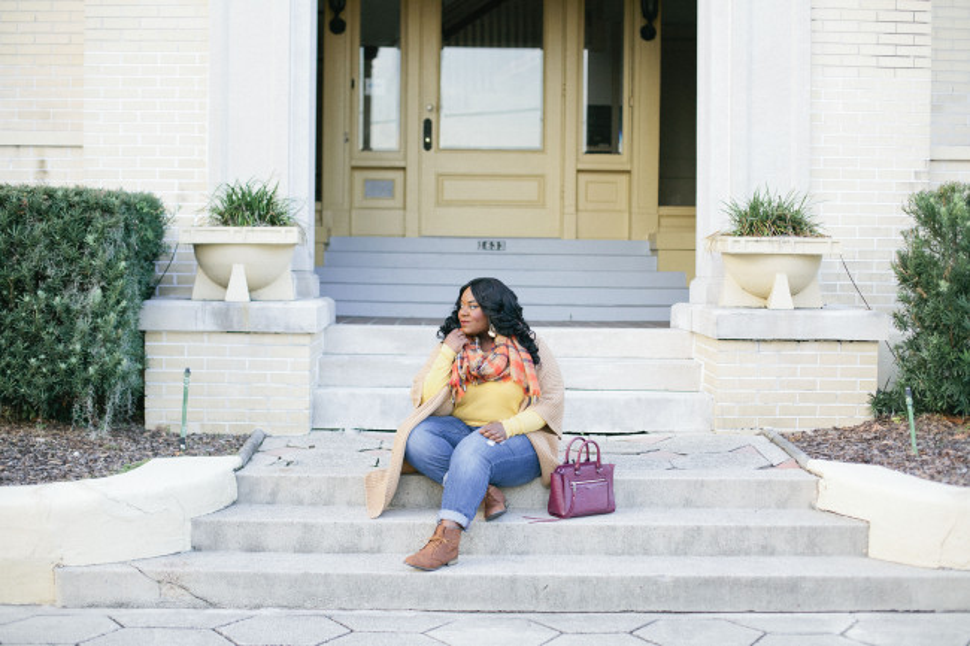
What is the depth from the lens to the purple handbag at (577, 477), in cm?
435.5
